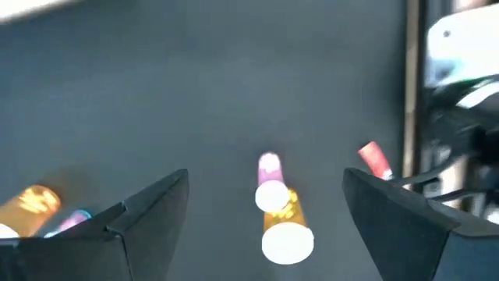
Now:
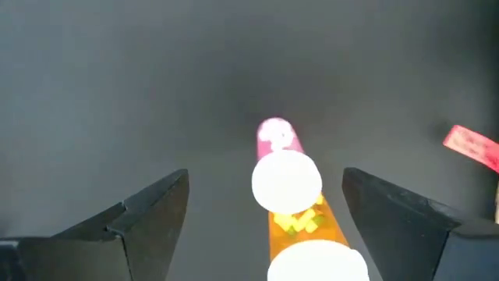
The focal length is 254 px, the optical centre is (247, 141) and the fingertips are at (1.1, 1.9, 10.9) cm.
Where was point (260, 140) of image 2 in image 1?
[259, 167]
